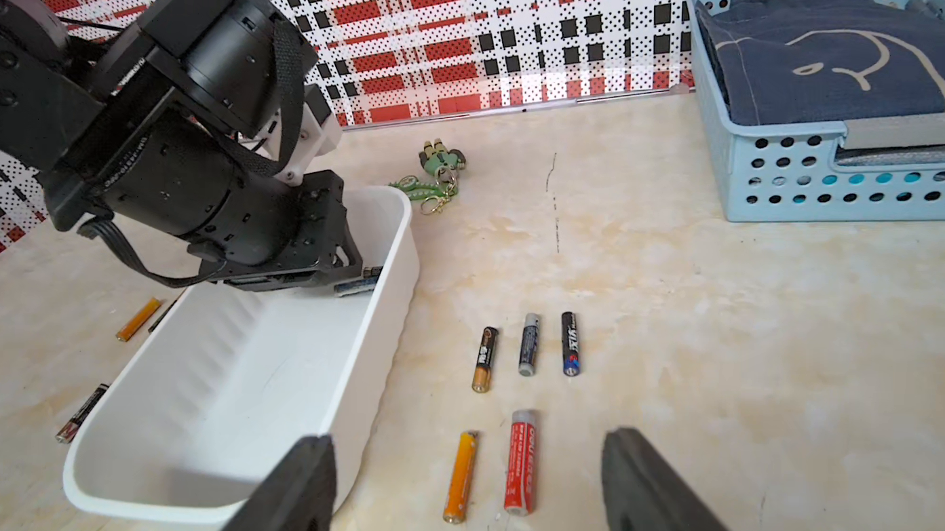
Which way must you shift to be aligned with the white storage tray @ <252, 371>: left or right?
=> Left.
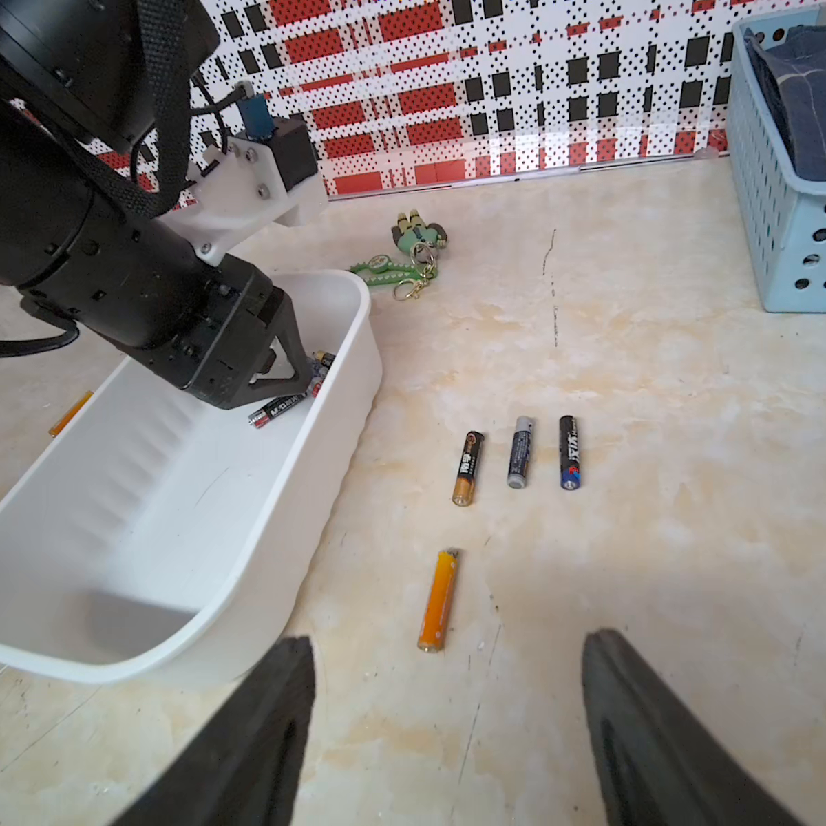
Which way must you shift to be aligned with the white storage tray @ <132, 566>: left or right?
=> Left.
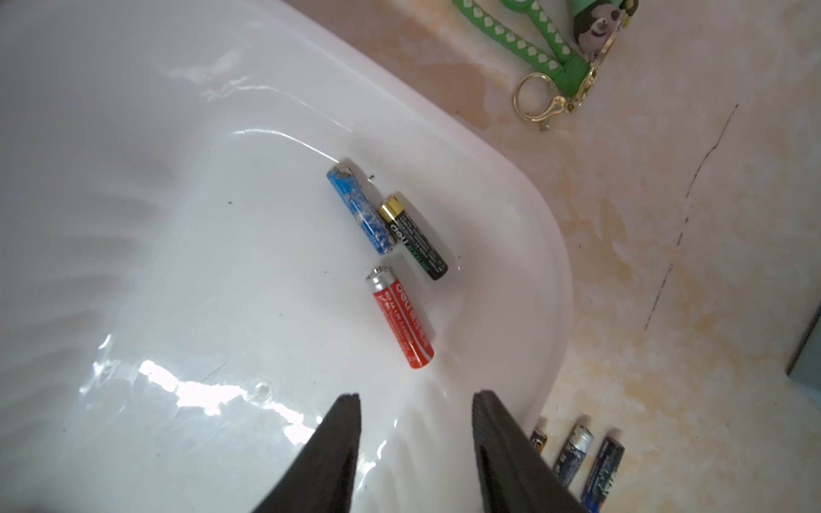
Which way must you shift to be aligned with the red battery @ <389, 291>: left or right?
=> Left.
